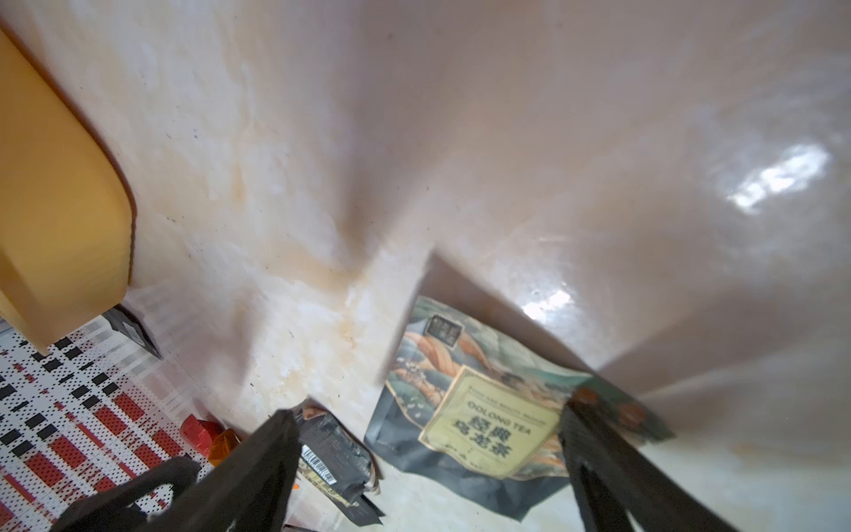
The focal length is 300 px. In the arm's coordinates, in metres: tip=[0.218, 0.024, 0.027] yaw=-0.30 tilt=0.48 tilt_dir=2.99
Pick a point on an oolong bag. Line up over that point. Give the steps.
Oolong bag: pixel (474, 415)
Spot straight below the gripper: (452, 386)
Gap right in the image ≈ 0.009 m
Gap up in the image ≈ -0.010 m
Image right, in the arm's axes = (cos(yaw), sin(yaw)) = (cos(-0.30), sin(-0.30)) = (0.955, -0.296)
Image up, in the arm's axes = (-sin(yaw), cos(yaw)) = (0.296, 0.955)
Move = gap right × image right + gap up × image up = 0.009 × (0.955, -0.296) + (-0.010) × (0.296, 0.955) = (0.006, -0.012) m
Goal = tip + move = (0.218, 0.024) + (0.006, -0.012) = (0.224, 0.012) m
Length of the move = √(0.006² + (-0.012)²) = 0.013 m
Lined up to begin with (within 0.02 m)? 0.013 < 0.02, so yes
